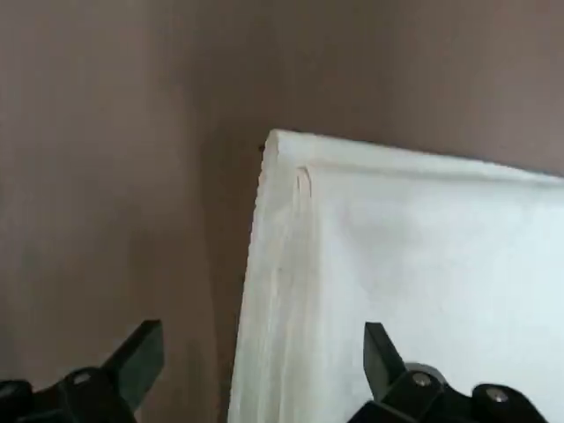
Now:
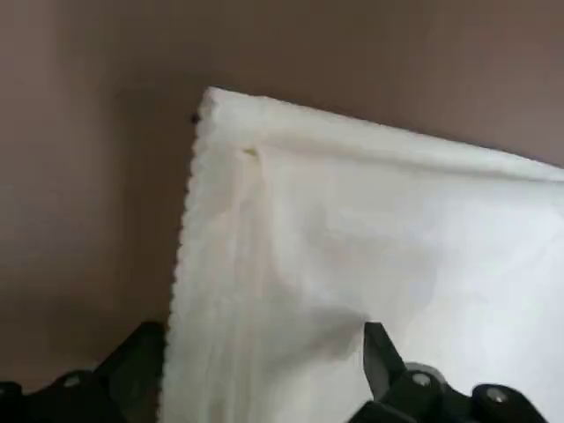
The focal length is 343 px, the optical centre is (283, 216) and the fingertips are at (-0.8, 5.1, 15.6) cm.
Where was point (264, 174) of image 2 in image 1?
[313, 184]
